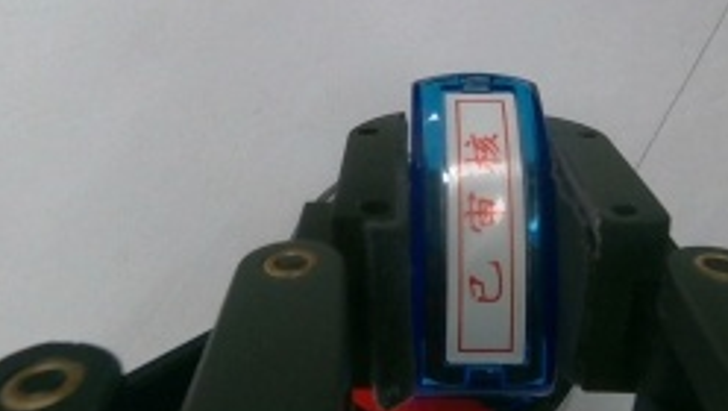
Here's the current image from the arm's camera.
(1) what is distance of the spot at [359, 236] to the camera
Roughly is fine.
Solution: 8 centimeters.
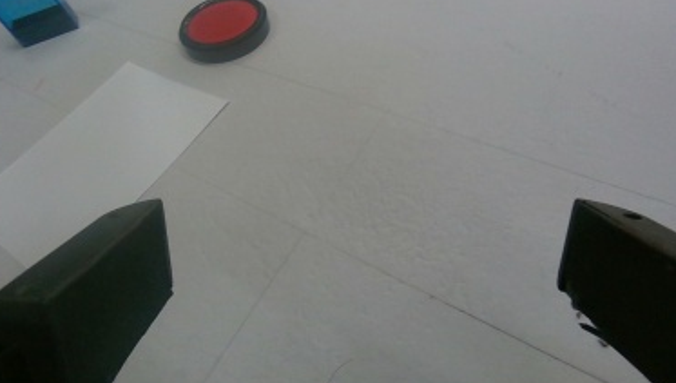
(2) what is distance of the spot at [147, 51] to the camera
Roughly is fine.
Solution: 30 centimeters.
